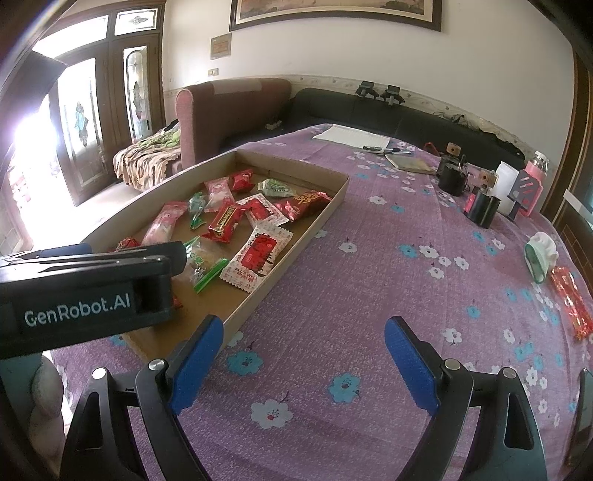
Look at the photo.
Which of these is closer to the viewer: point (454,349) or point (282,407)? Point (282,407).
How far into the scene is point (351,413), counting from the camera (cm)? ~12.0 centimetres.
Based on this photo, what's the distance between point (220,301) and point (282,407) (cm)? ~9.6 centimetres.
